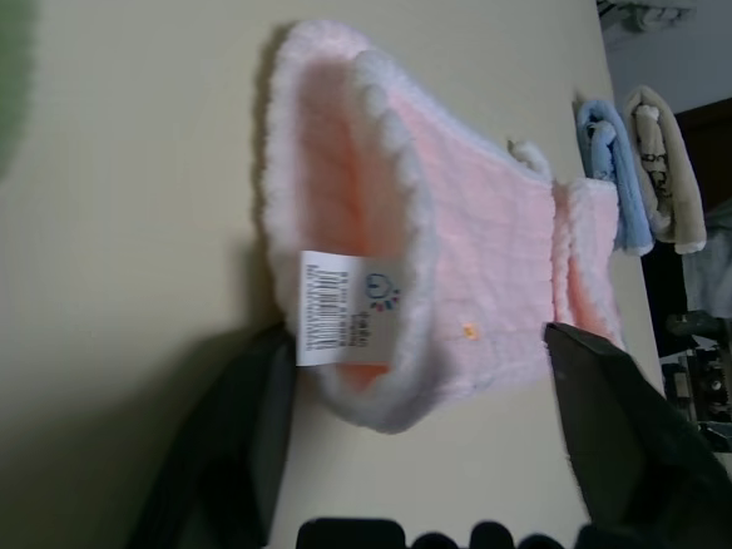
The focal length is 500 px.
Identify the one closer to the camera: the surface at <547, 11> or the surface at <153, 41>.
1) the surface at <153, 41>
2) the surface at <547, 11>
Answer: 1)
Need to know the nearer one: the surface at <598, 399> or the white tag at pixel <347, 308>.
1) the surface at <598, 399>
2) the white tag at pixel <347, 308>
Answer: 1)
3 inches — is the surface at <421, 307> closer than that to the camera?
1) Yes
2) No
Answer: 2)
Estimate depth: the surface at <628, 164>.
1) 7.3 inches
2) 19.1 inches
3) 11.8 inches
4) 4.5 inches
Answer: 2)
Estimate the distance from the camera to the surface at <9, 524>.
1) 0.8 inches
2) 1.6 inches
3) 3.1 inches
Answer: 3)
